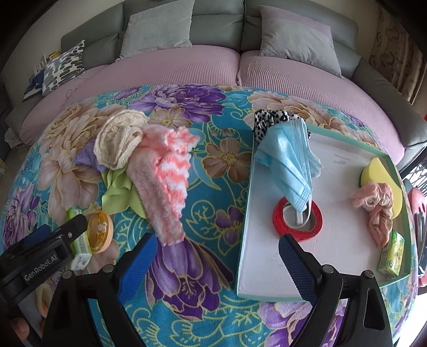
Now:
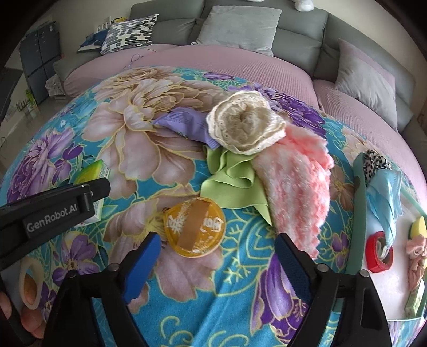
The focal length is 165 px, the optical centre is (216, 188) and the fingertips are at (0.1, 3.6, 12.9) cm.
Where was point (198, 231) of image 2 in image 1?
[96, 234]
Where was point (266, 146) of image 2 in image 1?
[127, 157]
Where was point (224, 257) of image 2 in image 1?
[119, 249]
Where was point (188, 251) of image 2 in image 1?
[94, 249]
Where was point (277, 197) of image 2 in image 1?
[143, 195]
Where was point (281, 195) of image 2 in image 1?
[145, 192]
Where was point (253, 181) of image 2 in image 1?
[130, 187]
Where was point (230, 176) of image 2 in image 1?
[116, 187]
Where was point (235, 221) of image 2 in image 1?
[123, 221]
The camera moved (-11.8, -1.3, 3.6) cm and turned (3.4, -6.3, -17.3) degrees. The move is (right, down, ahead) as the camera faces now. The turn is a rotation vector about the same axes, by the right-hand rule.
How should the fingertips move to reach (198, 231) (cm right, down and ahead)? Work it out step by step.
Match in image 1: (96, 234)
Lens distortion: too large to triangulate
Depth by eye ≈ 12.3 cm
Right of the camera = (x - centre x) × depth / focal length = (198 - 216) × 12.3 / 165 = -1.3 cm
Down from the camera = (y - centre y) × depth / focal length = (231 - 188) × 12.3 / 165 = 3.2 cm
Offset = (right, down, depth) - fingertips = (-1.3, 3.2, 12.3) - (0.1, 3.6, 12.9) = (-1.4, -0.4, -0.6) cm
Between the fingers? yes
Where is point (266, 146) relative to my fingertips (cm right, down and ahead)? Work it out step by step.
Match in image 1: (127, 157)
Lens distortion: too large to triangulate
Depth by eye ≈ 14.5 cm
Right of the camera ≈ 4.6 cm
Down from the camera ≈ -4.0 cm
Offset = (right, down, depth) - fingertips = (4.6, -4.0, 14.5) - (0.1, 3.6, 12.9) = (4.5, -7.6, 1.6) cm
Between the fingers? no
